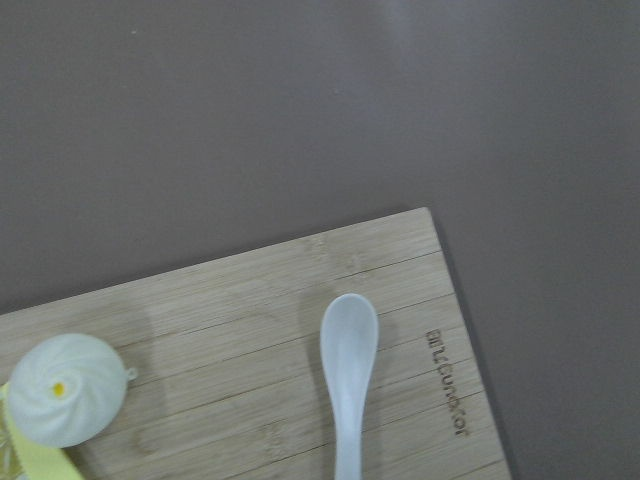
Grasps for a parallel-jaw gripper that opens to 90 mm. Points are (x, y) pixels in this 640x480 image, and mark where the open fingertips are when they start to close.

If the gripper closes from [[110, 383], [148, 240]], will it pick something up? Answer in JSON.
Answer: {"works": false, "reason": "finger_hits_object"}

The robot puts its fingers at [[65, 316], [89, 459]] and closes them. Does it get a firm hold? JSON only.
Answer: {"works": true}

